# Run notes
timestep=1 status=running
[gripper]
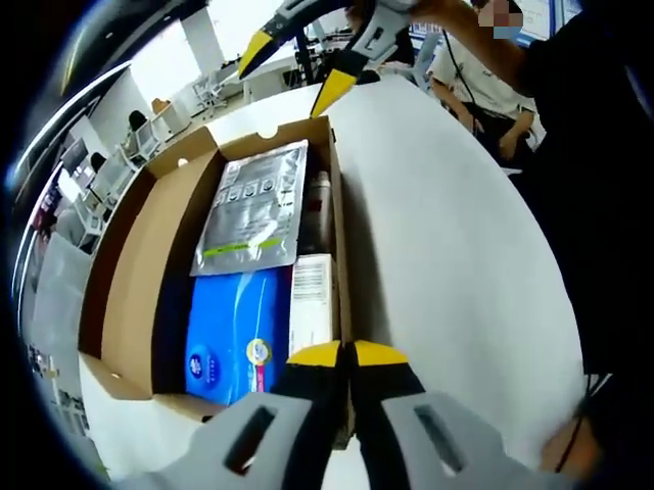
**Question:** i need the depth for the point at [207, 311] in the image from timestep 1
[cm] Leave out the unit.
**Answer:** 15.2

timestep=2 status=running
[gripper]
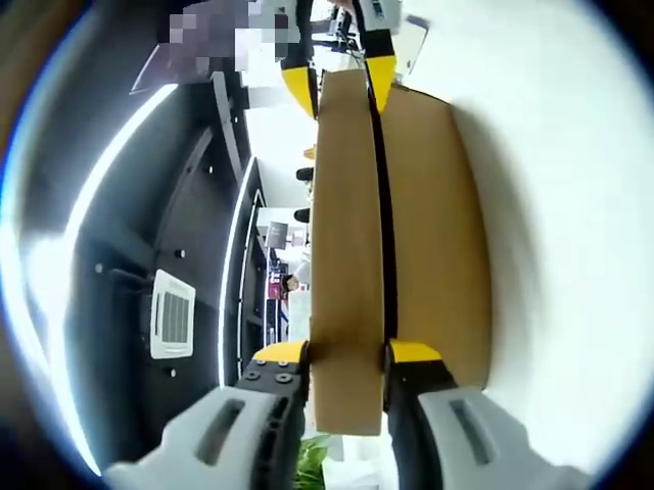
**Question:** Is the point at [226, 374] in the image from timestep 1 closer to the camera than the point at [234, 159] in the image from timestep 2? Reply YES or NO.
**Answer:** YES

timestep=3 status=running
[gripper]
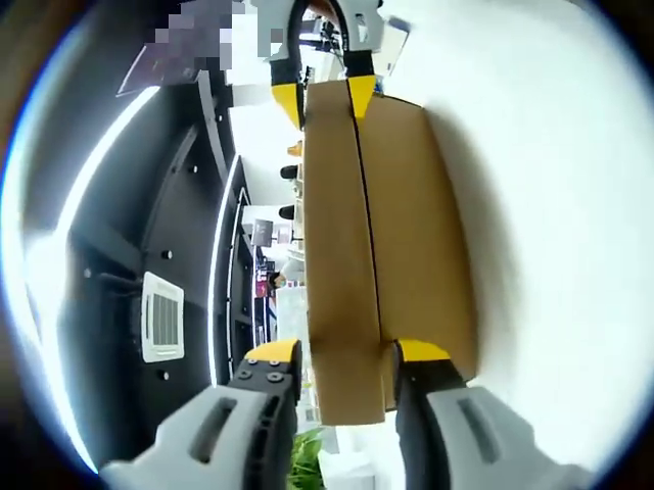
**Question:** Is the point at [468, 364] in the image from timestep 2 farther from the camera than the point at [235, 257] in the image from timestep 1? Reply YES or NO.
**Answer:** NO

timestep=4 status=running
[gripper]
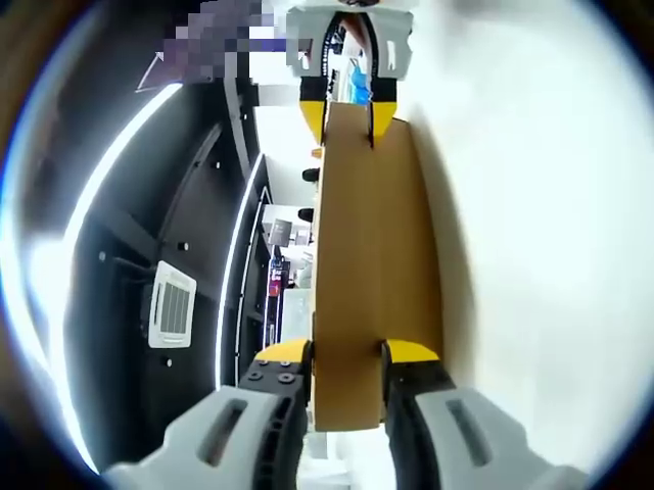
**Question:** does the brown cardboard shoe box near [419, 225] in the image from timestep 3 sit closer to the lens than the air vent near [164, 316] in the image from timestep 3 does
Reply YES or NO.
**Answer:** YES

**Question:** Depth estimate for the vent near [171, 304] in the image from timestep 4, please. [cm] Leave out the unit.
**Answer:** 184.0

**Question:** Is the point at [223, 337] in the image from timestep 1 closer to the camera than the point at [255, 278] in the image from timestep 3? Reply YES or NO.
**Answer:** YES

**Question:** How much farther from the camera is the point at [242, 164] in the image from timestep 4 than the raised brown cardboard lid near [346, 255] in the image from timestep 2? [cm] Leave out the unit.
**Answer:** 376.3

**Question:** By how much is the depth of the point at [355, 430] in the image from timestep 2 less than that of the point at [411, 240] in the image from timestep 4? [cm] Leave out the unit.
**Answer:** 6.0

